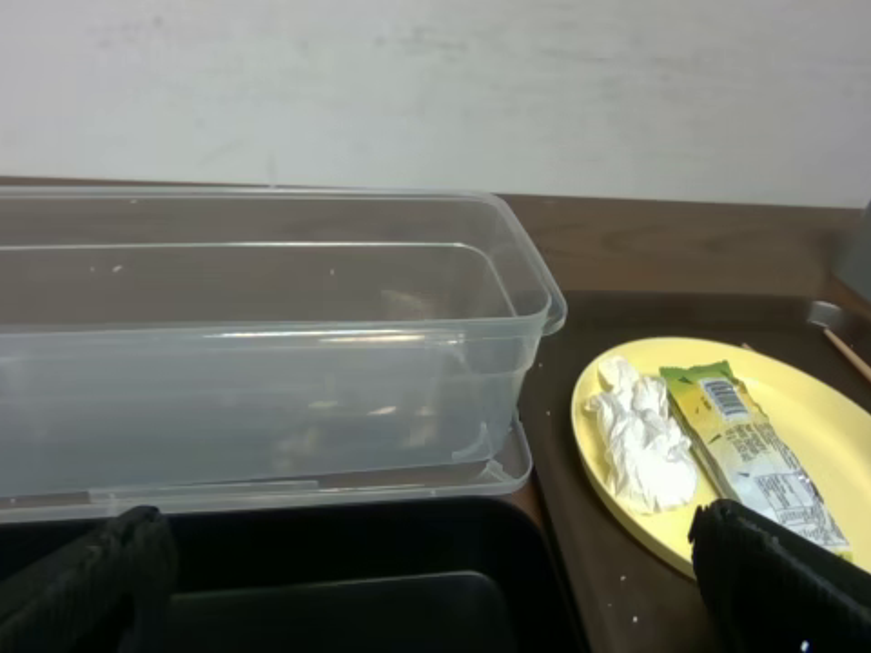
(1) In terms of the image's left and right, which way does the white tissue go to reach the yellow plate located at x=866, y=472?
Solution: Right.
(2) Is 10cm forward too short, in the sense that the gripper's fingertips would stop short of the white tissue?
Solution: Yes.
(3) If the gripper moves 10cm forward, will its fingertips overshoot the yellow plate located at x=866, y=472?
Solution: No.
